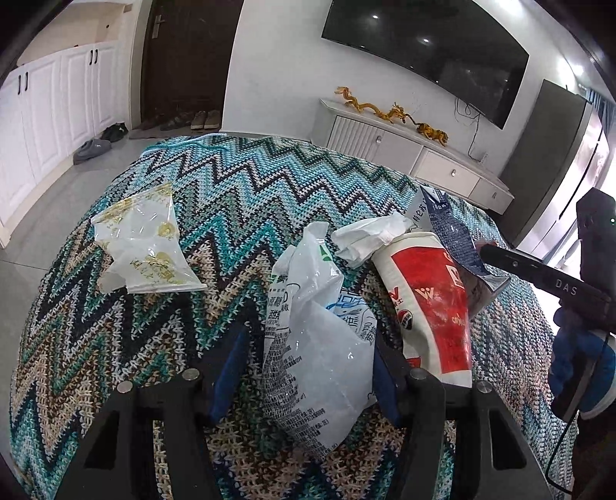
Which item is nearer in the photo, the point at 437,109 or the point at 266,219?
the point at 266,219

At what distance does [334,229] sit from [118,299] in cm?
17.7

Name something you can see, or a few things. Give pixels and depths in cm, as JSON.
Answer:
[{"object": "blue-and-white carton", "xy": [450, 230], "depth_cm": 17.7}, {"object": "crumpled tissue", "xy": [369, 234], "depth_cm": 15.4}, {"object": "zigzag knitted cloth", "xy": [238, 200], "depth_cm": 20.0}, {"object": "flattened red-and-white paper cup", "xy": [427, 303], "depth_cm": 12.3}, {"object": "white plastic bag", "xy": [323, 346], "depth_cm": 9.3}]

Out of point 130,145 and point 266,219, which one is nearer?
point 266,219

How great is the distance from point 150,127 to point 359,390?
7.328 feet

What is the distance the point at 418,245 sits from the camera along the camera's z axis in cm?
16.5

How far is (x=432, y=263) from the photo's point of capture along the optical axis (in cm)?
14.9

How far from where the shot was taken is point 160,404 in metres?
0.060

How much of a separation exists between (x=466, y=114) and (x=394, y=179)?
171.1cm

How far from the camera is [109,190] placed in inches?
6.66

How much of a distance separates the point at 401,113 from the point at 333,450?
160.8cm

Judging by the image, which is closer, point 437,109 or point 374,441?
point 374,441

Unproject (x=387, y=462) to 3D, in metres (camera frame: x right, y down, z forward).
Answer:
(0.045, 0.105, 0.090)

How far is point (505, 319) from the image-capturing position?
0.185 meters

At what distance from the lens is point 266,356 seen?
0.106 meters

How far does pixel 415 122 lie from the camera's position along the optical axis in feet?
3.961

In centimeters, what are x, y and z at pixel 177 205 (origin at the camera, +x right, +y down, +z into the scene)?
(-10.8, -5.3, 17.7)

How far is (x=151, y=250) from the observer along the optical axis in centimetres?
10.7
